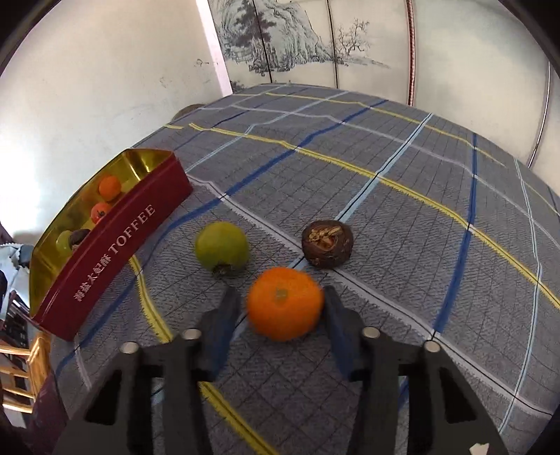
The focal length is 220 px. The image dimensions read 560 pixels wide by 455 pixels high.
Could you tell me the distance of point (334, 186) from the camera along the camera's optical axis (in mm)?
189

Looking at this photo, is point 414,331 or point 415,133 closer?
point 414,331

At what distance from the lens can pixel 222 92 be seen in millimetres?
1486

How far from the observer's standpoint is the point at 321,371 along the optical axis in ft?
0.324

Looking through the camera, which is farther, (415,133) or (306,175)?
(415,133)

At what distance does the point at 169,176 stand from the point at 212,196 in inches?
1.98

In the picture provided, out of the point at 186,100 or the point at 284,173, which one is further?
the point at 186,100

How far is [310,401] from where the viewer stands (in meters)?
0.088

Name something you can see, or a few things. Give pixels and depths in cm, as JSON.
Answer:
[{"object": "green fruit", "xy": [221, 246], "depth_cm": 12.7}, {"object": "checked cloth", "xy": [402, 195], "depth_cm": 16.9}, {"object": "tin", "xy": [115, 245], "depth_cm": 15.7}, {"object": "orange", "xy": [284, 303], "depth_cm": 9.7}]

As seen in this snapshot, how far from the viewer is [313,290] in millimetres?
103

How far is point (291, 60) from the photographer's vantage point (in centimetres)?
91.9

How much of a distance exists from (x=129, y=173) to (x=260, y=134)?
224 millimetres

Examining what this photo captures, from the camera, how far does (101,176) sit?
0.791 ft

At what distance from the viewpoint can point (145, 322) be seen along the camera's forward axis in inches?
5.09

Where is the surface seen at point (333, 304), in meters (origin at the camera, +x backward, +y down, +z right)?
(-0.098, 0.032, 0.026)

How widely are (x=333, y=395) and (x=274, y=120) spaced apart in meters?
0.364

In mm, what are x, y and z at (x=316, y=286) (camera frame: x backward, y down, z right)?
(-106, 24, 19)

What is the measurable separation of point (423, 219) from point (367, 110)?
27.5cm
